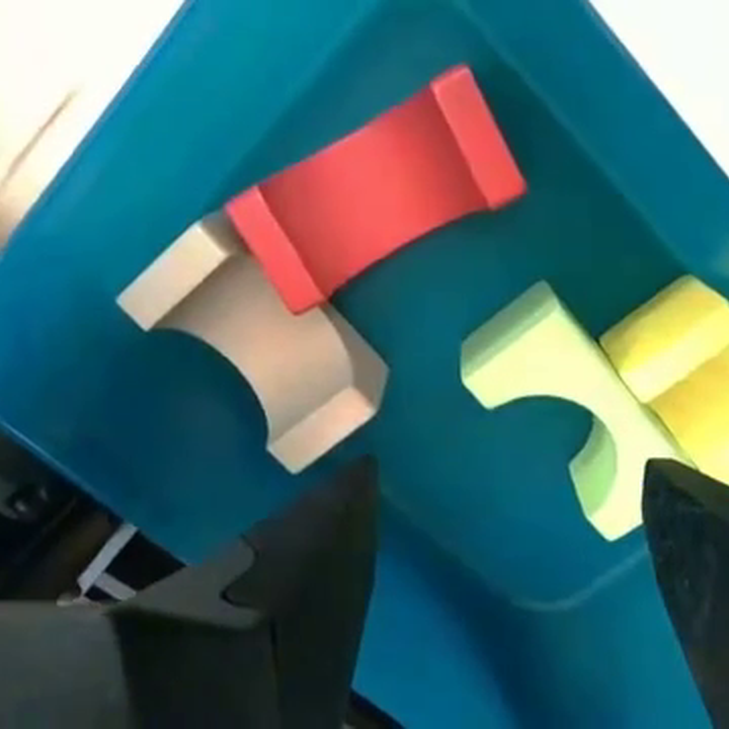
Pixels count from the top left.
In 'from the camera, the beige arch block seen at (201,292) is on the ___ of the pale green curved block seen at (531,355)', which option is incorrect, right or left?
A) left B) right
B
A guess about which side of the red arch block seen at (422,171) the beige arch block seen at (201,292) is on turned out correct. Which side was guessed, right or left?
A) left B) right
A
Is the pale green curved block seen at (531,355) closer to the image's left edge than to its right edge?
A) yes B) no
B
